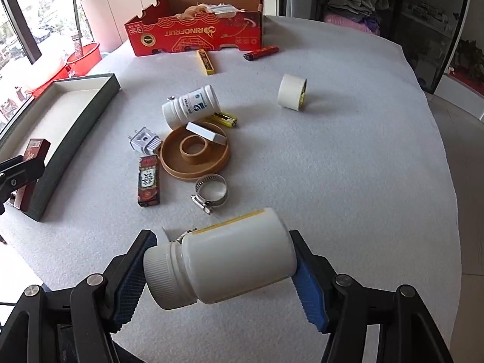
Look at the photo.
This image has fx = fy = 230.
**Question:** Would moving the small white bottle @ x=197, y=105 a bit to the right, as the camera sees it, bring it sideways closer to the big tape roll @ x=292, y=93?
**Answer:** yes

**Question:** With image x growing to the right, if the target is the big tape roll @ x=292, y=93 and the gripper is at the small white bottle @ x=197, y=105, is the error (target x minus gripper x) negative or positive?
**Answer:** positive

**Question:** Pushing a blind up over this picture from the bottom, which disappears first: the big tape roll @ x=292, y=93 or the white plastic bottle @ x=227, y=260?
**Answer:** the white plastic bottle

